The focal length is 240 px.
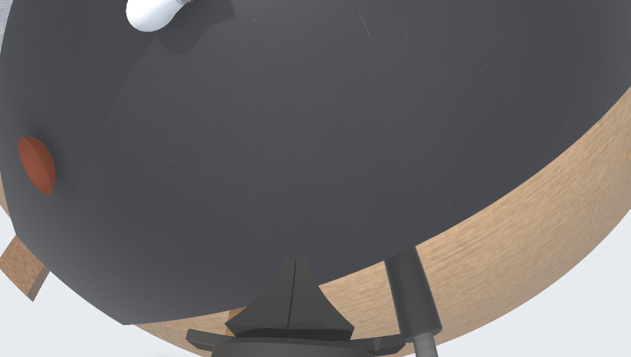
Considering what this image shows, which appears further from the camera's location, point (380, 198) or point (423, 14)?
point (380, 198)

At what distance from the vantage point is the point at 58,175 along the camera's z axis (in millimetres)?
164

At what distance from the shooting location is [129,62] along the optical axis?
11.3cm

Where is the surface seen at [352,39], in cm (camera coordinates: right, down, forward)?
(2.1, -7.8, 11.6)

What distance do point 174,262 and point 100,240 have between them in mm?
134

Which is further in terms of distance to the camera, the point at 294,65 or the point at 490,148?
the point at 490,148

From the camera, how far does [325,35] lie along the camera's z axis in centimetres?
11.5

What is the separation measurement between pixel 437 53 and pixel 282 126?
0.360ft

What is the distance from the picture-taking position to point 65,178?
6.57 inches

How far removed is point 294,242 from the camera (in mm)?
211

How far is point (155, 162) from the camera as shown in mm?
160

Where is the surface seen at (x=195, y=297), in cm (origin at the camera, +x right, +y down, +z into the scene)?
(-18.1, 17.8, 29.2)

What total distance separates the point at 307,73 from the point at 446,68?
3.46 inches

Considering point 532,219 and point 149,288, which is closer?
point 149,288

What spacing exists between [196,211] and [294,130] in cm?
11.7

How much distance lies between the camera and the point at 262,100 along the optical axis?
137 mm

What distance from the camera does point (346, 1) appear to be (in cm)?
10.3
